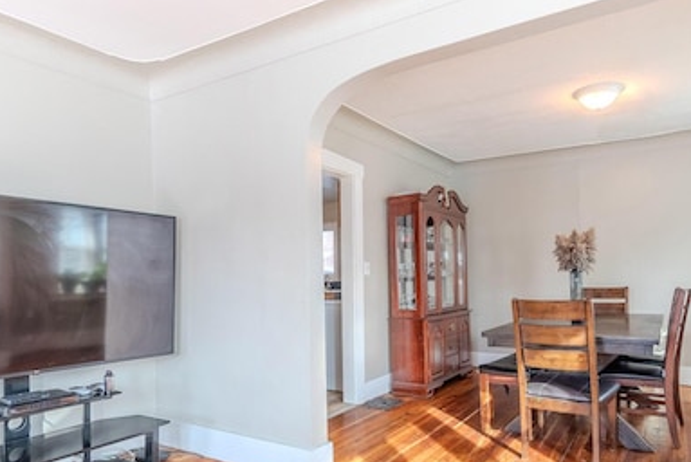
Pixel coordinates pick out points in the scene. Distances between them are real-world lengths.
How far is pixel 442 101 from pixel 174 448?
3152 millimetres

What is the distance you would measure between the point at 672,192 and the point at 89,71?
202 inches

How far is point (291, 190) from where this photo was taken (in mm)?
2817

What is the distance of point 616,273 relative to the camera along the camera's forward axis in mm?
5136

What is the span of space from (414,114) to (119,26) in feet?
7.56

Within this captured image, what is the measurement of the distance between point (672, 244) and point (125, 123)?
4986 millimetres

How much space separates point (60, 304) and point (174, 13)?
1558mm

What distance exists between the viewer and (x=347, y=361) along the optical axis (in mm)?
4324

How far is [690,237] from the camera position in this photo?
188 inches

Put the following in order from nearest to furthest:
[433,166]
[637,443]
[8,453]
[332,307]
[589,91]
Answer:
[8,453]
[637,443]
[589,91]
[332,307]
[433,166]

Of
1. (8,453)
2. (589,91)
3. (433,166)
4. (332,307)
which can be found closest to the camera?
(8,453)

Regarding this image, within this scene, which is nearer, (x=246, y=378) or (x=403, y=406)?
(x=246, y=378)

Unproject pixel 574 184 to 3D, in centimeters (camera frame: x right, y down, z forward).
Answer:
(254, -49, 546)

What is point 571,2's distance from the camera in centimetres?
204

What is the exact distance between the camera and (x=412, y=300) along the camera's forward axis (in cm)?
467

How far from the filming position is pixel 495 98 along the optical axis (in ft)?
12.7

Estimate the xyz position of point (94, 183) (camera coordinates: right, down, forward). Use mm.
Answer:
(-1514, -272, 3166)

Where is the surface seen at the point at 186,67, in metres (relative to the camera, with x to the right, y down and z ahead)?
(-0.98, -1.00, 3.30)

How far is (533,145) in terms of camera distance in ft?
17.3

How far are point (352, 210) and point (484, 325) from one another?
2588mm

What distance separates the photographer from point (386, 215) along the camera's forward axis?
486 cm

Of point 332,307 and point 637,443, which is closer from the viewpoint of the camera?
point 637,443
